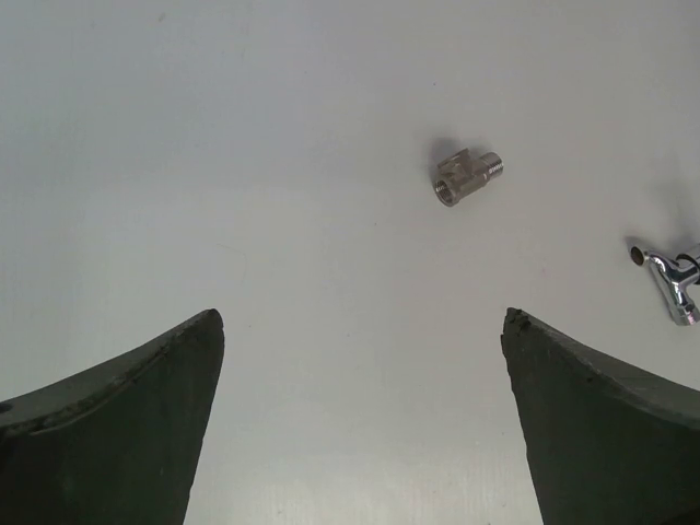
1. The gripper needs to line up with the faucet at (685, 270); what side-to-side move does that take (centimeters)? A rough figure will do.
right by 26 cm
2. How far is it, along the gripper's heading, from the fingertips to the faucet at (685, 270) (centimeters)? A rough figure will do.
15 cm
